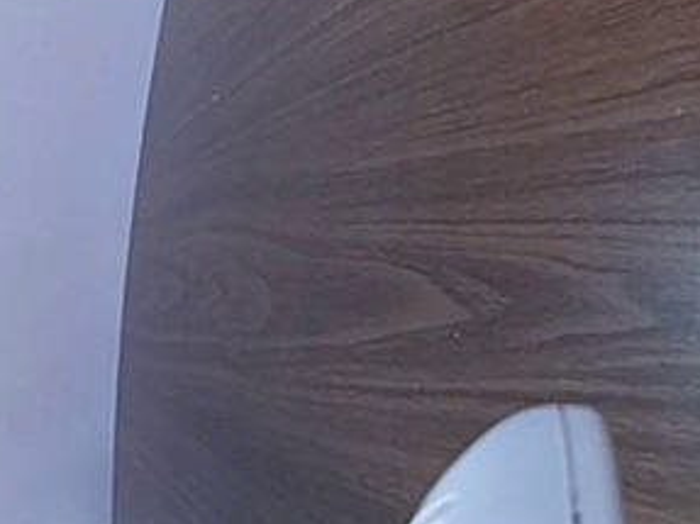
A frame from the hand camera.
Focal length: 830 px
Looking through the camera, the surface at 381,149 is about thirty-three centimetres away.
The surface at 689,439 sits eighteen centimetres from the camera.
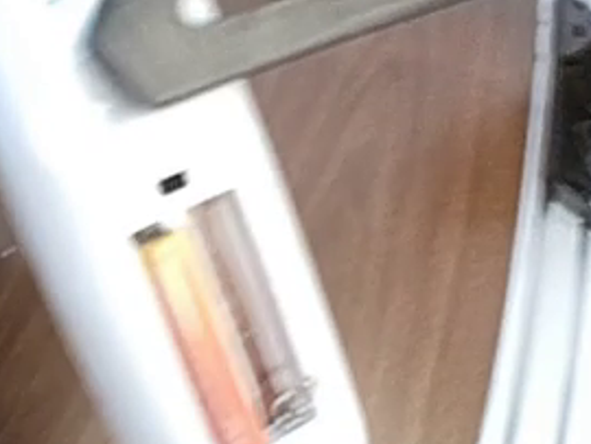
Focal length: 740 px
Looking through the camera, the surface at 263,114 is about thirty-one centimetres away.
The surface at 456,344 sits thirty centimetres from the camera.
